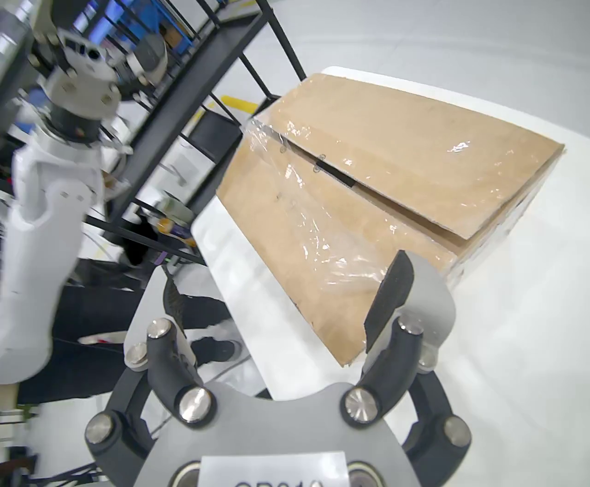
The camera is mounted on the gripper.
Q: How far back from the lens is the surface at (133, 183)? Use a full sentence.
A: The z-distance from the camera to the surface at (133, 183) is 0.616 m.
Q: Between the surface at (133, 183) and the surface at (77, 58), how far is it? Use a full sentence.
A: The segment joining the surface at (77, 58) and the surface at (133, 183) has a length of 0.459 m.
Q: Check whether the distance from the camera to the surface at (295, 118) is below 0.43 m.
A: Yes
